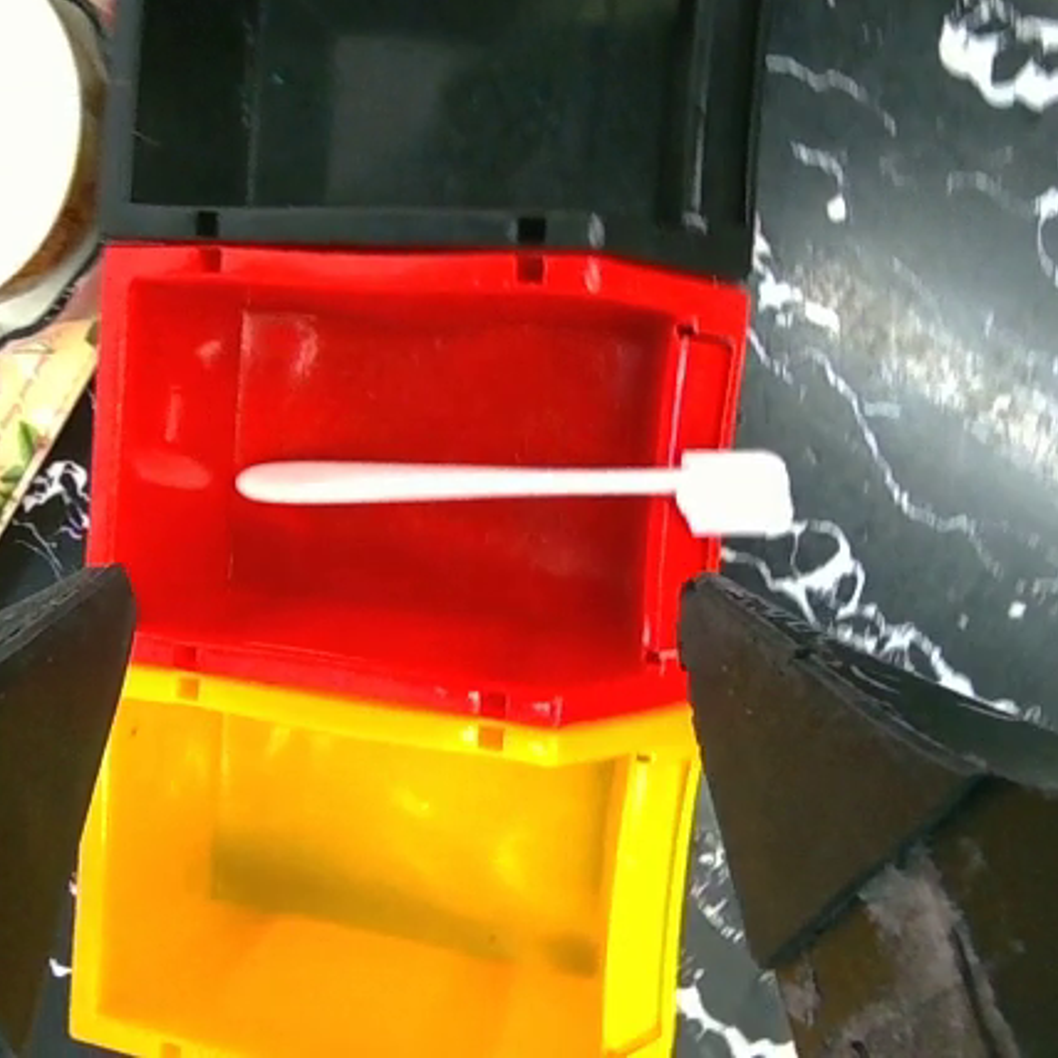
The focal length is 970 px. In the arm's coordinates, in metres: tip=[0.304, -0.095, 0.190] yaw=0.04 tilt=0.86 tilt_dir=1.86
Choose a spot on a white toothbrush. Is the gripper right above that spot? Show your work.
White toothbrush: pixel (732, 494)
Going straight down, the gripper lands at: (552, 513)
Offset right in the image ≈ 0.054 m
Offset up in the image ≈ 0.011 m
Image right, in the arm's axes = (cos(yaw), sin(yaw)) = (cos(0.04), sin(0.04)) = (0.999, 0.040)
Image up, in the arm's axes = (-sin(yaw), cos(yaw)) = (-0.040, 0.999)
Move = offset right × image right + offset up × image up = 0.054 × (0.999, 0.040) + 0.011 × (-0.040, 0.999) = (0.054, 0.013) m
Goal = tip + move = (0.304, -0.095) + (0.054, 0.013) = (0.358, -0.082) m
Length of the move = √(0.054² + 0.013²) = 0.056 m
Lined up (within 0.02 m)? 0.056 ≥ 0.02, so no
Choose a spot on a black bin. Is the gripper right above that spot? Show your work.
Black bin: pixel (427, 55)
Going straight down, the gripper lands at: (552, 513)
Offset right in the image ≈ -0.044 m
Offset up in the image ≈ 0.153 m
Image right, in the arm's axes = (cos(yaw), sin(yaw)) = (cos(0.04), sin(0.04)) = (0.999, 0.040)
Image up, in the arm's axes = (-sin(yaw), cos(yaw)) = (-0.040, 0.999)
Move = offset right × image right + offset up × image up = -0.044 × (0.999, 0.040) + 0.153 × (-0.040, 0.999) = (-0.050, 0.151) m
Goal = tip + move = (0.304, -0.095) + (-0.050, 0.151) = (0.254, 0.056) m
Length of the move = √((-0.050)² + 0.151²) = 0.159 m
Lined up (within 0.02 m)? 0.159 ≥ 0.02, so no
